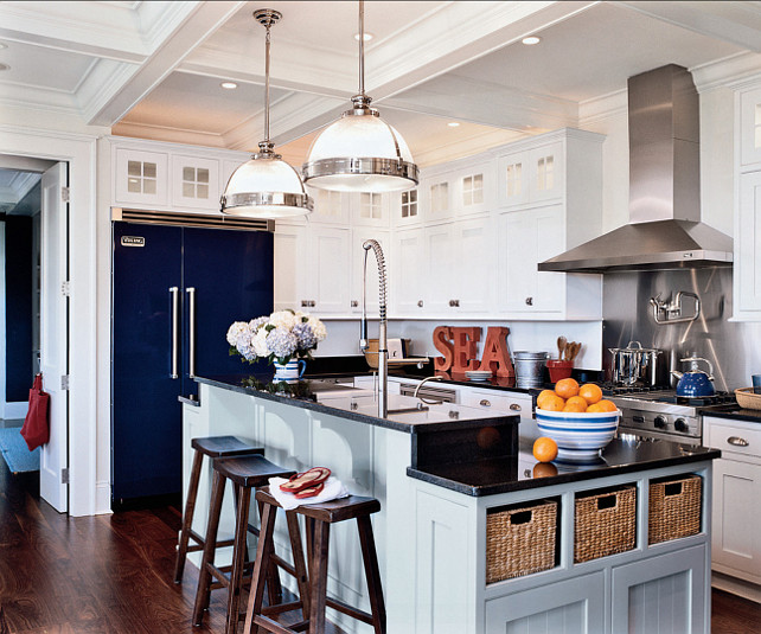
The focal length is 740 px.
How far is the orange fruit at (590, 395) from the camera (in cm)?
262.3
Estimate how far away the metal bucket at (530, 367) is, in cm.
505.5
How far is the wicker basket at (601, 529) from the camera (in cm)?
241.6
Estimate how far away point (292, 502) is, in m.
2.678
